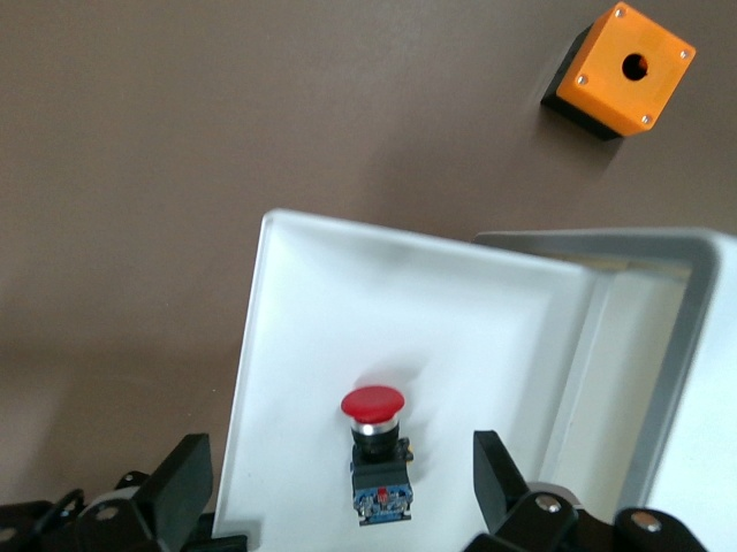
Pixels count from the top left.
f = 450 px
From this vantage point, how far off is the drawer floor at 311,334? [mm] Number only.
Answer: 277
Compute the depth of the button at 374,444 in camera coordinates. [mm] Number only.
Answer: 259
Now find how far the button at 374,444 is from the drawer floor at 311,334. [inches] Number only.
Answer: 3.0
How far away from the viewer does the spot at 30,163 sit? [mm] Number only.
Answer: 401
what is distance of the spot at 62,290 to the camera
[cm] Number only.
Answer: 41.8
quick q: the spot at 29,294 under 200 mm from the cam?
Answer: no
